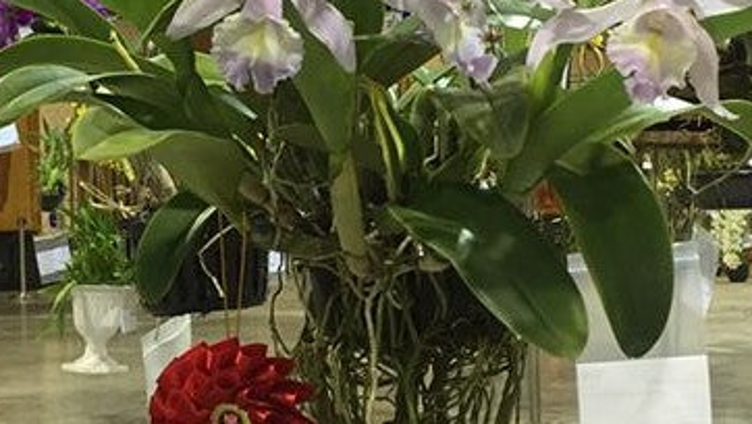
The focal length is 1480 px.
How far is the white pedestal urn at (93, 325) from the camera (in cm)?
577.0
